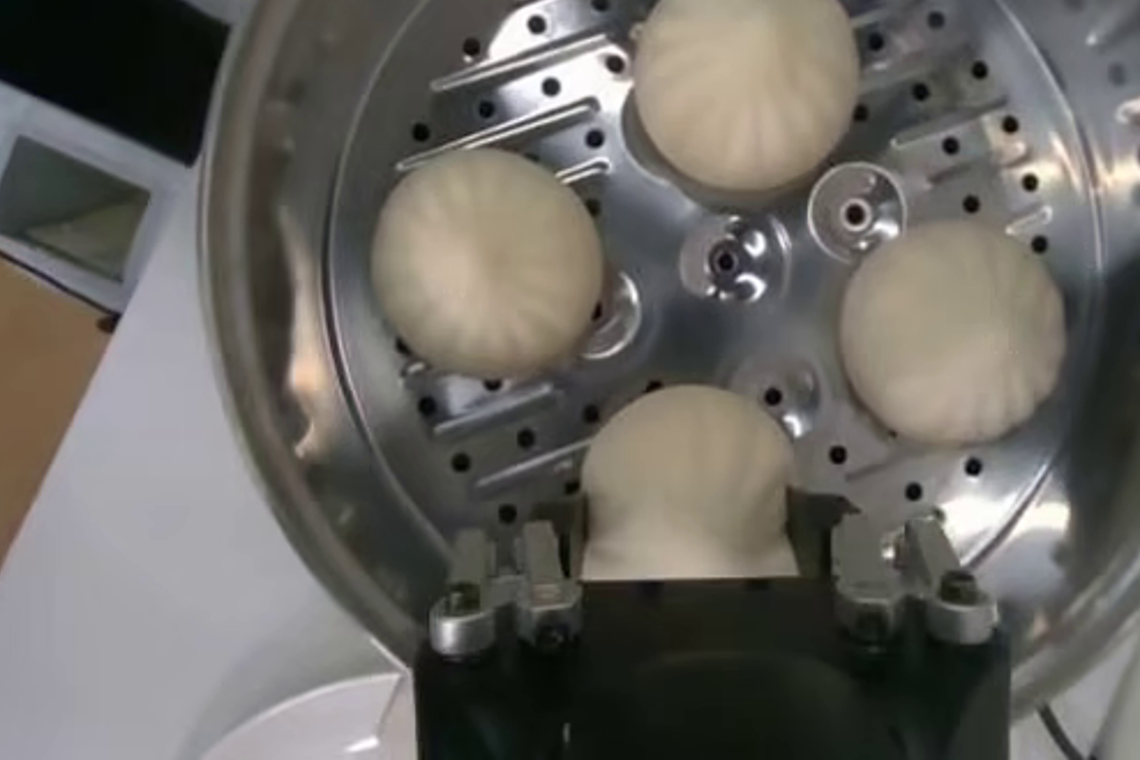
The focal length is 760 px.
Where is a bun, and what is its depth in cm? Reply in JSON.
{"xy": [688, 481], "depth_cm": 23.1}
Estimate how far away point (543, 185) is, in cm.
24.1
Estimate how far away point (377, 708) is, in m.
0.39
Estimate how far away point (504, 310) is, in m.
0.23
